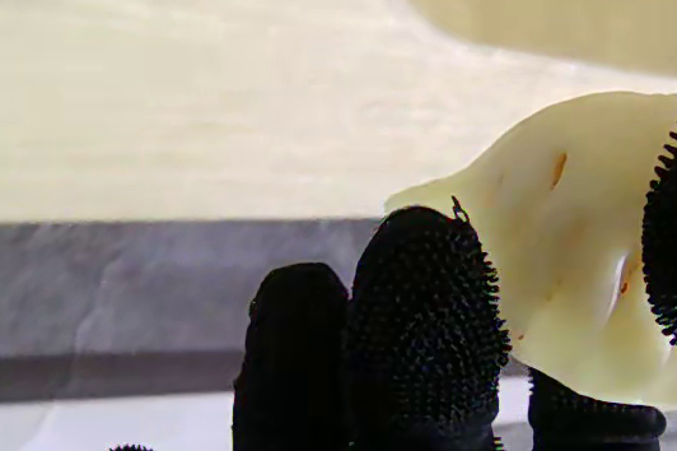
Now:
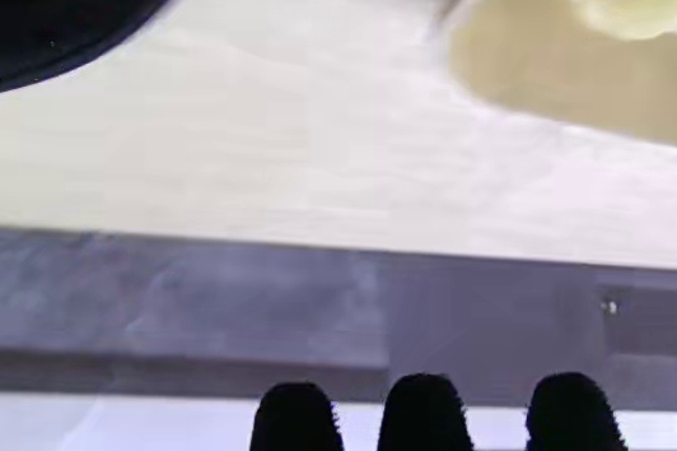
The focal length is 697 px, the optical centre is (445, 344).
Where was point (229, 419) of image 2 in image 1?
[199, 415]
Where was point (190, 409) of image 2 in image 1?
[155, 408]
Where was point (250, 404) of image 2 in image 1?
[222, 394]
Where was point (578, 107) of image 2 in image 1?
[552, 41]
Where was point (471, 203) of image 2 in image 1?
[448, 161]
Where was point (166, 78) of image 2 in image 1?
[67, 41]
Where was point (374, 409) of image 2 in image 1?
hidden
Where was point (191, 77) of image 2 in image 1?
[97, 38]
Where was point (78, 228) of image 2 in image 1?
[17, 219]
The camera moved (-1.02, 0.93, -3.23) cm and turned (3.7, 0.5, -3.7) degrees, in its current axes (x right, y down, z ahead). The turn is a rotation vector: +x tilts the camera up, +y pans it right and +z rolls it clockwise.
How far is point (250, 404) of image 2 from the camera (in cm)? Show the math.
Match in image 1: (222, 394)
Lens distortion: small
With the camera's turn undone = (222, 394) rotated by (-3.7, -0.5, 3.7) degrees = (210, 425)
Shift in x = 210 - 250 = -40 px
Pixels from centre = 210 - 445 = -235 px
Depth = (focal length * move right - pixels from centre * move ahead) / shift = (697 * (-1.02) - (-235) * (-3.23)) / (-40) = (-710.94 - 759.05) / (-40) = -1469.99 / (-40) = 36.7 cm
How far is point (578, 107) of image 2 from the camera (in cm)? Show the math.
Match in image 1: (552, 41)
Lens distortion: small
With the camera's turn undone = (552, 41) rotated by (-3.7, -0.5, 3.7) degrees = (561, 101)
Shift in x = 561 - 578 = -17 px
Pixels from centre = 561 - 445 = 116 px
Depth = (focal length * move right - pixels from centre * move ahead) / shift = (697 * (-1.02) - 116 * (-3.23)) / (-17) = (-710.94 - (-374.68)) / (-17) = -336.26 / (-17) = 19.8 cm
